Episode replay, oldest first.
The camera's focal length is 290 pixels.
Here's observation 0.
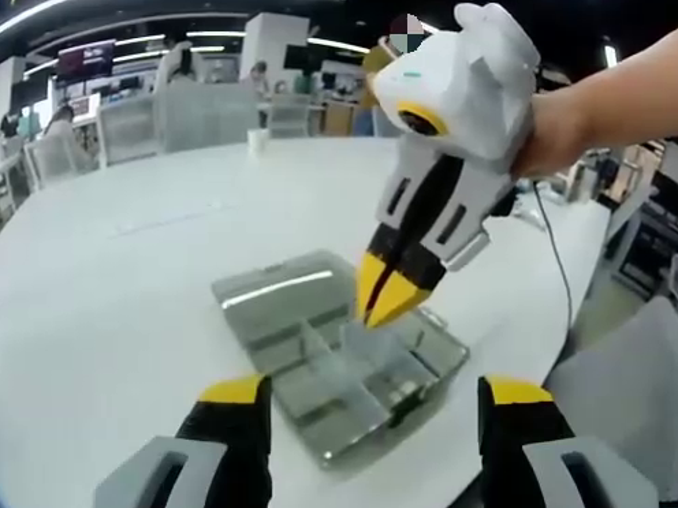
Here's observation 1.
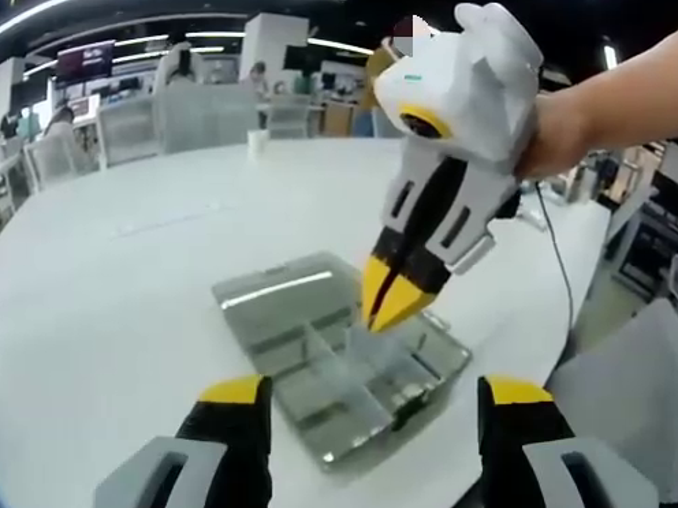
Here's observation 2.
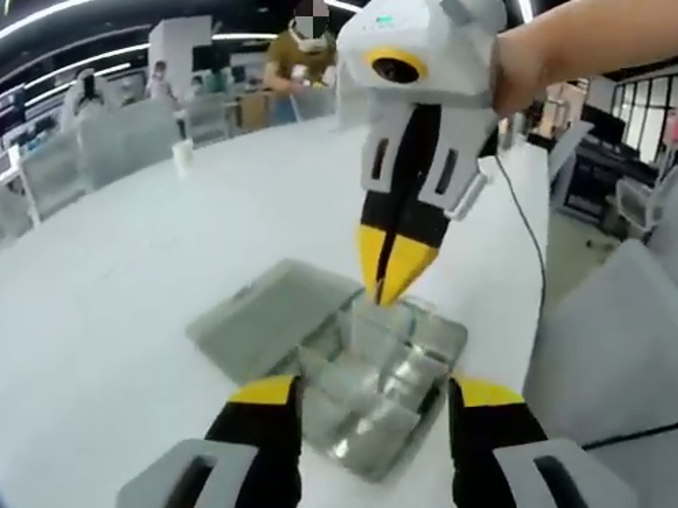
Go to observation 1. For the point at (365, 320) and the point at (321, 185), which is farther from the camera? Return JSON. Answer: {"answer": "point at (321, 185)"}
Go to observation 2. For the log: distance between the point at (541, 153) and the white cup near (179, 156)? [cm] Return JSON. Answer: {"answer_cm": 162.3}
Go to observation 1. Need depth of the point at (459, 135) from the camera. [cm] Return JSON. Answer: {"answer_cm": 11.7}
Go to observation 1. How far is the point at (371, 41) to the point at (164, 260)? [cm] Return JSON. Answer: {"answer_cm": 539.3}
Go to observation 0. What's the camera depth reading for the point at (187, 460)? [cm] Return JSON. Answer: {"answer_cm": 5.2}
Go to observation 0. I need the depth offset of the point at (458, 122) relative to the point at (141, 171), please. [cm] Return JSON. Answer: {"answer_cm": -64.3}
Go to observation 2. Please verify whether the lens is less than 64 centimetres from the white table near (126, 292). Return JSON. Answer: {"answer": true}
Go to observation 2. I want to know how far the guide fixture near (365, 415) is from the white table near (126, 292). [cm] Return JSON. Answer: {"answer_cm": 37.2}
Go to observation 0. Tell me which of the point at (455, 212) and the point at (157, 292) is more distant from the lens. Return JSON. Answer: {"answer": "point at (157, 292)"}
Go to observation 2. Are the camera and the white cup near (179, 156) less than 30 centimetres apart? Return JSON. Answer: {"answer": false}
